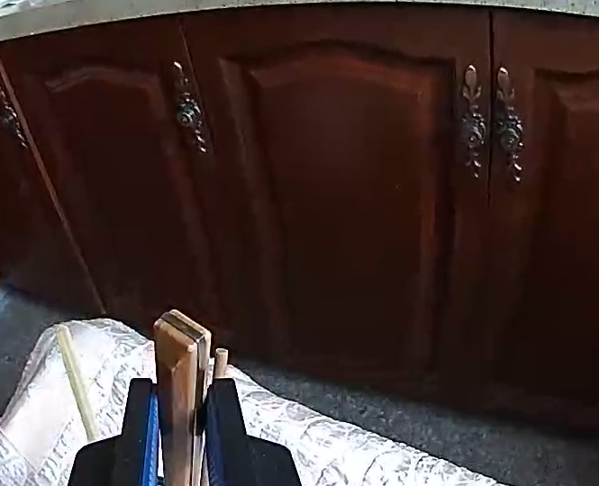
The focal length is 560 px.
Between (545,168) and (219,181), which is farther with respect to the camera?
(219,181)

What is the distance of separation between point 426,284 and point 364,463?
1.636ft

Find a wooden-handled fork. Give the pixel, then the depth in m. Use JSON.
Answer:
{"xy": [180, 383], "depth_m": 0.106}

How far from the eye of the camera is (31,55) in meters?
0.82

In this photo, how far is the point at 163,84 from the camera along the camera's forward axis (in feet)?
2.53

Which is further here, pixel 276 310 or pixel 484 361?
pixel 276 310

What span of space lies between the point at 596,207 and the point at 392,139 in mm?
283

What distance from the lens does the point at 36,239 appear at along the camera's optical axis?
115.5cm

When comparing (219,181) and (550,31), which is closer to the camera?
(550,31)

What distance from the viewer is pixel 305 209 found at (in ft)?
2.72

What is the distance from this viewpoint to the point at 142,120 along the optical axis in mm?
828

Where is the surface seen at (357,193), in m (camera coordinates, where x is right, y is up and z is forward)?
(0.082, 0.068, 0.777)

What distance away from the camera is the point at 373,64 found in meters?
0.65

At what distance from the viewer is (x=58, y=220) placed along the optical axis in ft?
3.51

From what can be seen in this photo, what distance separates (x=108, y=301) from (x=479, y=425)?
2.758 feet

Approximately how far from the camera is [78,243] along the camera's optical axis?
110.5 cm

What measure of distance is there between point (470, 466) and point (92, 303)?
0.90 metres

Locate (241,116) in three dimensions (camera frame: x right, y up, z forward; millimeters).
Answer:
(-77, 177, 761)
